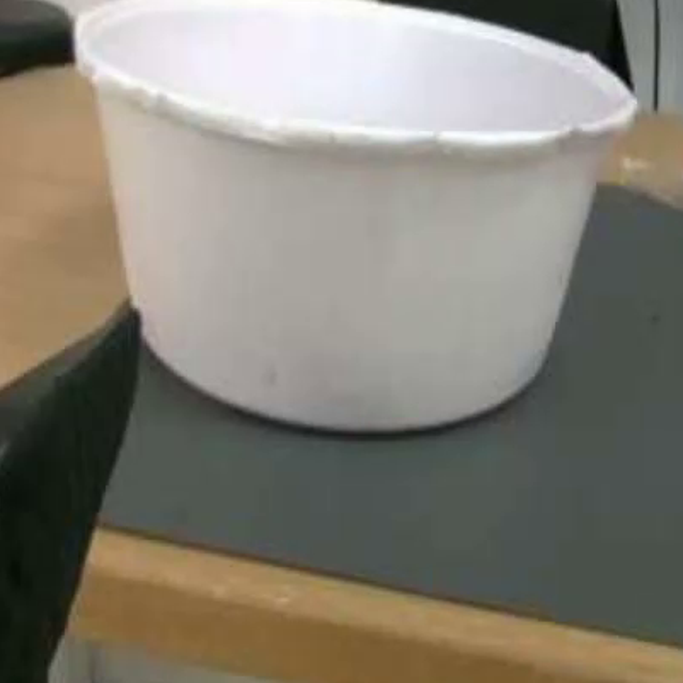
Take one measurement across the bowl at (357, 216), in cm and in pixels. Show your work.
True size ~ 17.6 cm
Edge pixels: (110, 176), (575, 253)
Apparent size = sqrt((575 - 110)**2 + (253 - 176)**2) = 471 px
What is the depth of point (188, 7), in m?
0.402
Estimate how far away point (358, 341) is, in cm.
28.8
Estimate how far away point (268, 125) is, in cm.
25.1
